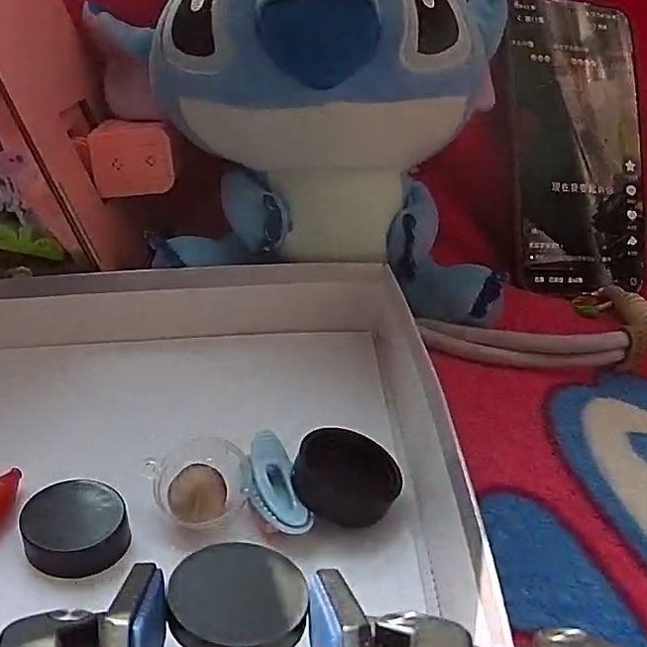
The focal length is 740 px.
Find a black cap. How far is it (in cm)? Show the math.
Pixel: (70, 523)
Endpoints: (22, 540), (126, 519)
Size in the image = √((126 - 22)² + (540 - 519)²) = 106 px
Physical size ≈ 3.2 cm
Distance from the camera = focal length · physical size / size in the image = 740 · 3.2 / 106 = 22.3 cm
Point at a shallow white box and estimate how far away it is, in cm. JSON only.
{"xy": [81, 376], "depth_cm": 30.2}
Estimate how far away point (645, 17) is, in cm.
32.1
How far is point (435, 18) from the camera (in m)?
0.26
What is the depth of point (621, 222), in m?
0.35
